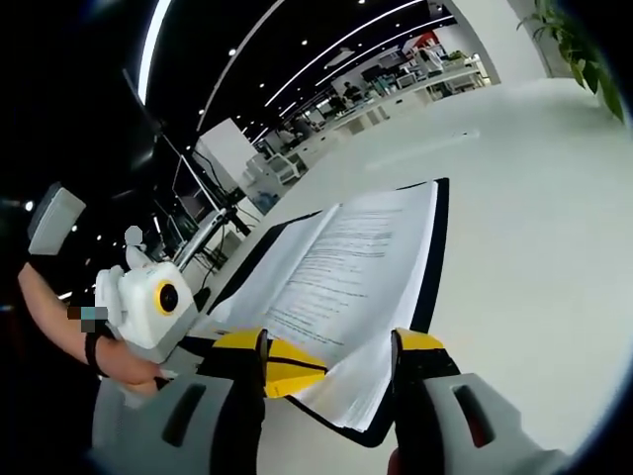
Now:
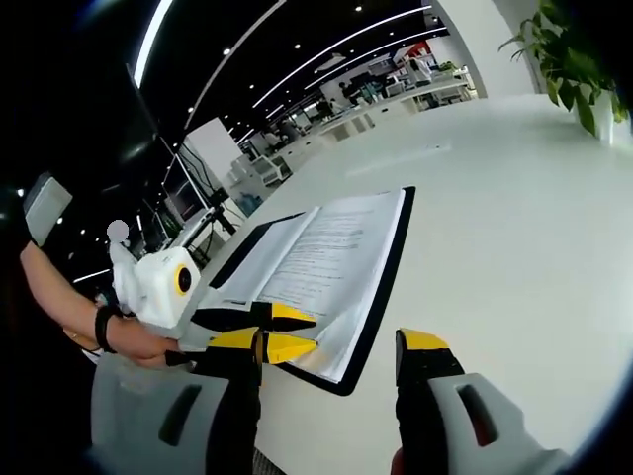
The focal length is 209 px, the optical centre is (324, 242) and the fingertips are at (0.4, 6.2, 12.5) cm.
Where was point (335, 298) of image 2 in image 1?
[355, 323]
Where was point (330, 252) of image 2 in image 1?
[351, 260]
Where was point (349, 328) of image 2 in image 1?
[373, 366]
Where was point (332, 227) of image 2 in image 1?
[354, 228]
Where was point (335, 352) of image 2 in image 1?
[356, 394]
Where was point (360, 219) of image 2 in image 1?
[387, 219]
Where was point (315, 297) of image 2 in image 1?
[330, 318]
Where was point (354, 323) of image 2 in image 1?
[380, 360]
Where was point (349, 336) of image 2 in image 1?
[374, 378]
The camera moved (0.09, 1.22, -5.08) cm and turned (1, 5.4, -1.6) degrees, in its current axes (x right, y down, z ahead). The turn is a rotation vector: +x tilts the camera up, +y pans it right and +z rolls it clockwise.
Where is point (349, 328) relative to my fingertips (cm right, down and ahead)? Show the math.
In image 1: (373, 366)
Lens distortion: too large to triangulate
Depth by eye ~ 18.1 cm
Right of the camera ~ 2.3 cm
Down from the camera ~ 7.9 cm
From the fingertips = (right, down, depth) - fingertips = (2.3, 7.9, 18.1) - (0.4, 6.2, 12.5) = (1.9, 1.7, 5.6) cm
Between the fingers? no
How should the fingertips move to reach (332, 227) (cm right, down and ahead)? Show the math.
In image 1: (354, 228)
Lens distortion: small
With the camera's turn undone = (354, 228) rotated by (-1, -5.4, 1.6) degrees = (334, 232)
Disparity in y = 232 - 227 = 5 px, too small to triangulate
Depth by eye ~ 34.2 cm
Right of the camera = (x - centre x) * depth / focal length = (332 - 324) * 34.2 / 209 = 1.3 cm
Down from the camera = (y - centre y) * depth / focal length = (227 - 242) * 34.2 / 209 = -2.5 cm
From the fingertips = (right, down, depth) - fingertips = (1.3, -2.5, 34.2) - (0.4, 6.2, 12.5) = (0.9, -8.7, 21.7) cm
Between the fingers? no
